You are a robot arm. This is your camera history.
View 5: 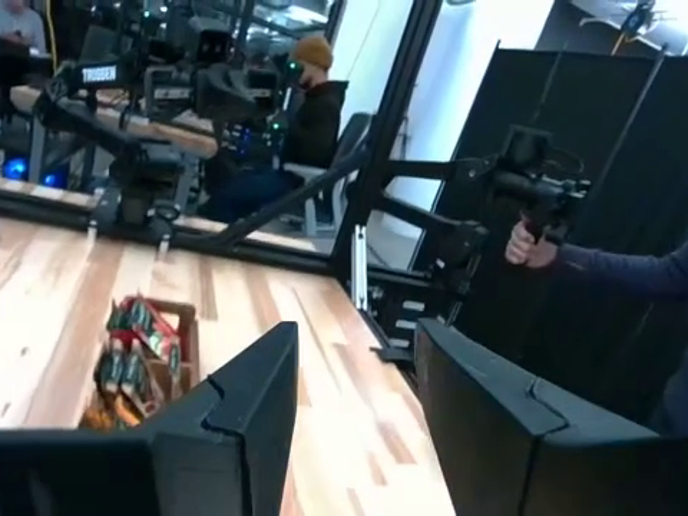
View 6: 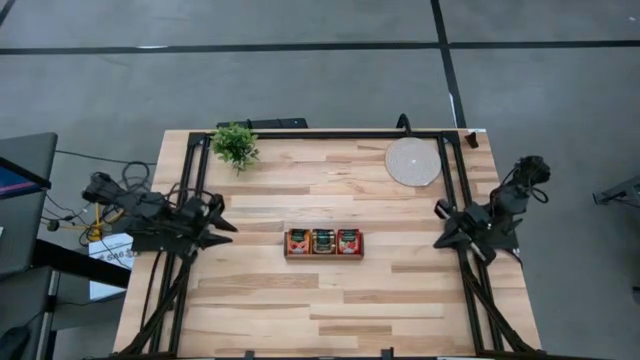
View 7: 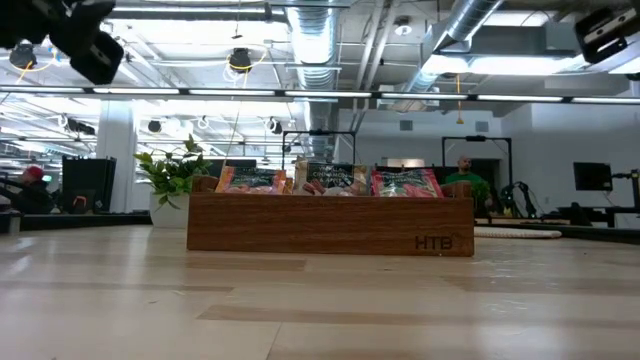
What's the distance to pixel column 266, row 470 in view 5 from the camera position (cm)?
Around 7.1 cm.
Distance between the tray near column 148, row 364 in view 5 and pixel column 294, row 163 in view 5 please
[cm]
Around 224.6 cm.
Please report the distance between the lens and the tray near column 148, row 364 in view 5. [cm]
Around 34.9 cm.
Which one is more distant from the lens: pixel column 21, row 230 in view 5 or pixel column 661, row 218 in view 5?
Pixel column 661, row 218 in view 5.
